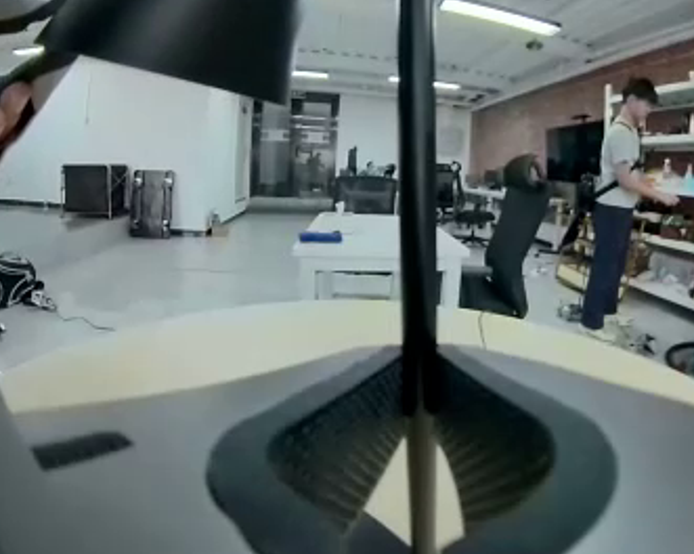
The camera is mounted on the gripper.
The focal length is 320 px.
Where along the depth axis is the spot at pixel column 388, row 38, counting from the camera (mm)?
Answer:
3294 mm.
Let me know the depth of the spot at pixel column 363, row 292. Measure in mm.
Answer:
2566 mm.
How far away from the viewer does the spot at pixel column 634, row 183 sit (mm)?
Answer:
1238 mm.
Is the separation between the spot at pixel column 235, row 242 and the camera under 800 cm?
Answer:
Yes.
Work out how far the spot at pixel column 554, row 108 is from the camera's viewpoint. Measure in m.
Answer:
3.238 m.
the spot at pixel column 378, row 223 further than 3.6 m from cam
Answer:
No.
